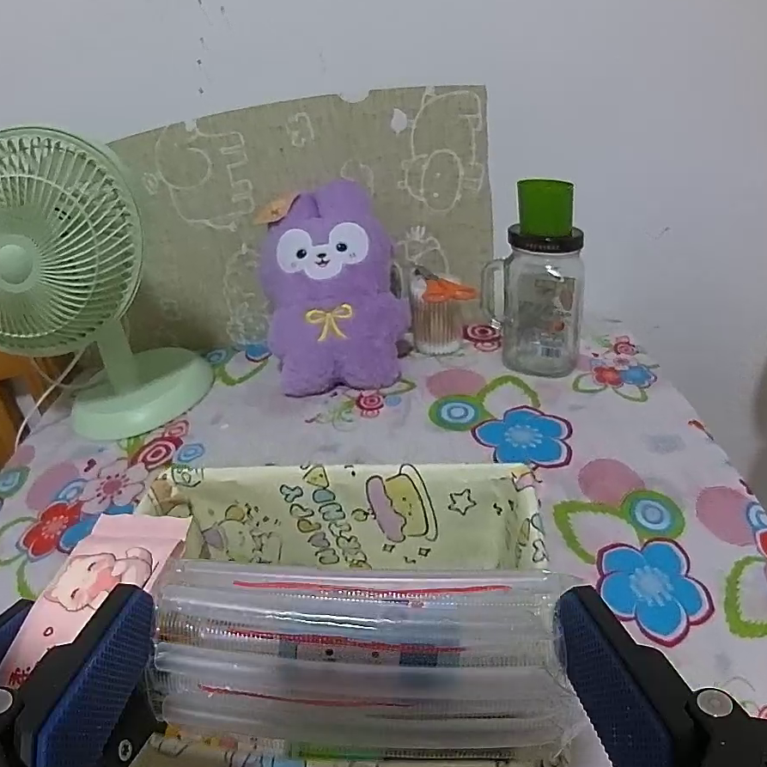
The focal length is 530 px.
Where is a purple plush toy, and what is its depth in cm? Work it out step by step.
Position in the image: (333, 288)
Edge pixels: (265, 294), (390, 280)
Size in the image = sqrt((390 - 265)**2 + (294 - 280)**2) = 126 px
Actual size ~ 12.4 cm
Distance = focal length * actual size / size in the image = 530 * 12.4 / 126 = 52.2 cm
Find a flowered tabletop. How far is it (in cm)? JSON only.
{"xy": [660, 511], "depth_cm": 32.9}
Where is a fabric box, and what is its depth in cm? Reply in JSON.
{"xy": [359, 520], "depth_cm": 26.9}
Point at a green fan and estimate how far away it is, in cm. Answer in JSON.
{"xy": [41, 270], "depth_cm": 35.4}
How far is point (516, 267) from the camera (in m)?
0.449
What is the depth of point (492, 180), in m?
0.513
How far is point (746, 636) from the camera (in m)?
0.235
